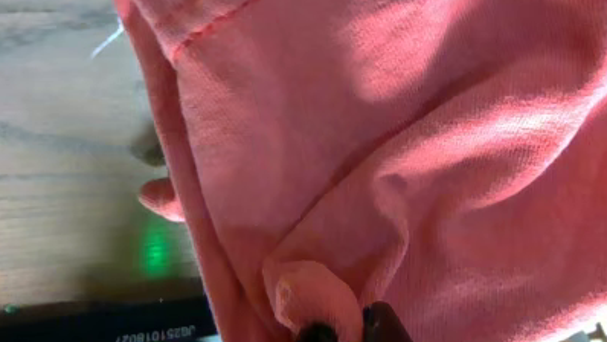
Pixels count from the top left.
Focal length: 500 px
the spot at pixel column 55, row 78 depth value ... 7.3 in
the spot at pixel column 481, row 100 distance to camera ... 5.7 in
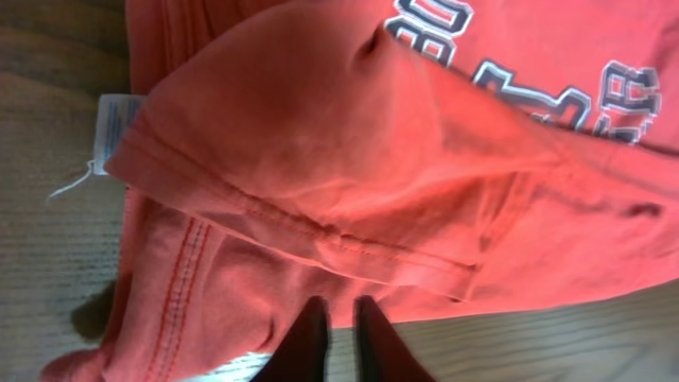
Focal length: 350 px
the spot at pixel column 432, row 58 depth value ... 7.3 in
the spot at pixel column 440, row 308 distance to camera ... 7.9 in
